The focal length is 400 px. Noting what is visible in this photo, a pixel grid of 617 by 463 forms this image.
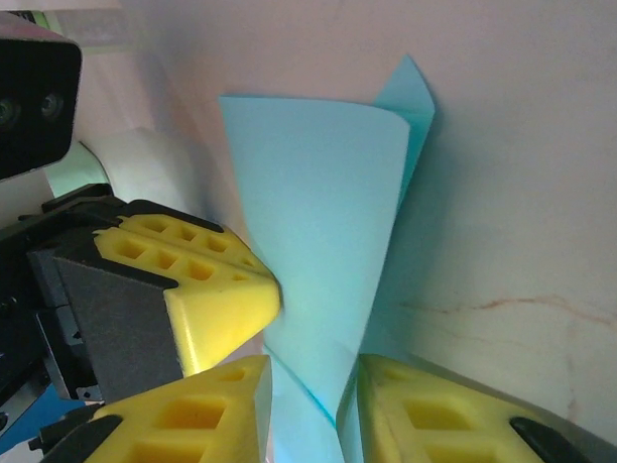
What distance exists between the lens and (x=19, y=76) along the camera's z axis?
0.368ft

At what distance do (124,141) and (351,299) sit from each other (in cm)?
26.1

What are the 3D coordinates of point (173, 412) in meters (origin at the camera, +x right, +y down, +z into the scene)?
(-0.024, 0.033, 0.071)

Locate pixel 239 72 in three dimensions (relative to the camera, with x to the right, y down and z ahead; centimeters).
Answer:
(-2.0, -4.7, 11.7)

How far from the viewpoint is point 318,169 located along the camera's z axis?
0.098 meters

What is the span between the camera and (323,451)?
15.0 centimetres

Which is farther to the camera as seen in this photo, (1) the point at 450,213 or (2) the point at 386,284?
(2) the point at 386,284

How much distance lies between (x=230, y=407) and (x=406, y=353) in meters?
0.045

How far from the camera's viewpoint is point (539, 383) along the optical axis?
0.066 metres

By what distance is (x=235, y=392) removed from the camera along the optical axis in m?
0.071

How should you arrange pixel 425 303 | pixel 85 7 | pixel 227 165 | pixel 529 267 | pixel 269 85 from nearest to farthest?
pixel 529 267
pixel 425 303
pixel 269 85
pixel 227 165
pixel 85 7

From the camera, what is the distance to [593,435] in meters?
0.061

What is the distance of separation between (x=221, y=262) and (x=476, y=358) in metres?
0.089

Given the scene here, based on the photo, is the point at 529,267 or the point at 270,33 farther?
the point at 270,33

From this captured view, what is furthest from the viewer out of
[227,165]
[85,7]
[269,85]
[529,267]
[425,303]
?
[85,7]

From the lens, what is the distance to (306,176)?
0.103m

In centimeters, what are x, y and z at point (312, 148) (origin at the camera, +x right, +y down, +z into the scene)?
(0.1, -2.0, 9.7)

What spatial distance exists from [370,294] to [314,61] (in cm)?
5.5

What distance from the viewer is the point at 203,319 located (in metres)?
0.121

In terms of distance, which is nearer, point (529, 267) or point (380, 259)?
point (529, 267)

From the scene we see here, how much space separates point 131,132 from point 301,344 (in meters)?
0.205

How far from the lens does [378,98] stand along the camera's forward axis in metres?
0.075

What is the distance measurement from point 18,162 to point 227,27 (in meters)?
0.078
